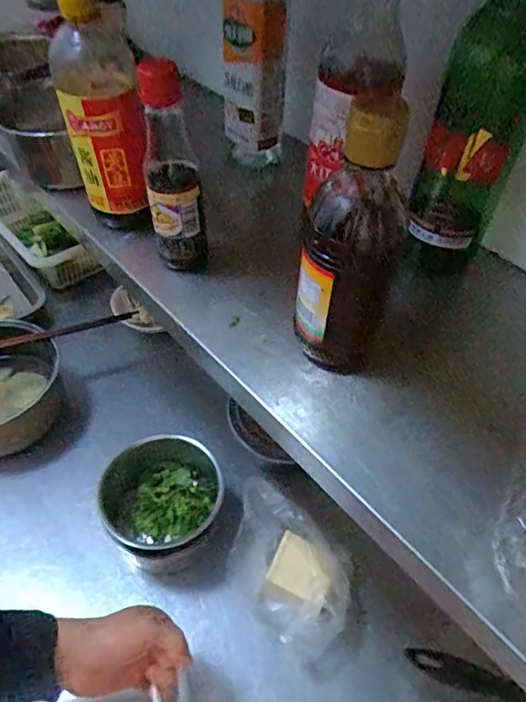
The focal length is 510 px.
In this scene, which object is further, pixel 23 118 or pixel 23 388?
pixel 23 388

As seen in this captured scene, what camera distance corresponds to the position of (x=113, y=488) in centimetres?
68.7

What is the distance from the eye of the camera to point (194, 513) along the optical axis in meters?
0.685

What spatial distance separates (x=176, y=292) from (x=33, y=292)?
0.593 m

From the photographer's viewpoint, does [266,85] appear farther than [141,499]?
No

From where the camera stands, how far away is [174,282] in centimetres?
49.3

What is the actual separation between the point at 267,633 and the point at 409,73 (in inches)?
24.69

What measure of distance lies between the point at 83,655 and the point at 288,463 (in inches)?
13.69

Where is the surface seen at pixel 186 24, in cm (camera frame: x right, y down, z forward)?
(-6.2, -26.4, 41.3)

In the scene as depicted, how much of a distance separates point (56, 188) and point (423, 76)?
39.5 cm

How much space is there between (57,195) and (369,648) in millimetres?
651

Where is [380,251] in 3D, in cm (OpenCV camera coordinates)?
(8.0, -6.7, 34.8)

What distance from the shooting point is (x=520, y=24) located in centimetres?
35.3

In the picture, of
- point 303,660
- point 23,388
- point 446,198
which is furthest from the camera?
point 23,388

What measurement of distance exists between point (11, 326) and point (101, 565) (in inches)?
15.12

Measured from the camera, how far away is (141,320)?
0.922m

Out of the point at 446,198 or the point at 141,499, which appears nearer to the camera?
the point at 446,198

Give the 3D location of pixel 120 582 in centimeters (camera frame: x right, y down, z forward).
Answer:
(-18.7, 30.5, 67.2)

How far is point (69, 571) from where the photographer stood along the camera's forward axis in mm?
671

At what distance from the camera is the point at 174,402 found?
87.9 cm

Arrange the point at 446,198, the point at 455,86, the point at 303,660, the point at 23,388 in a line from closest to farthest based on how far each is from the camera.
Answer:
the point at 455,86, the point at 446,198, the point at 303,660, the point at 23,388

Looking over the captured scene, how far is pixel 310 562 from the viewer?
2.024 feet

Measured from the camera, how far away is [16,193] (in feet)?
3.428
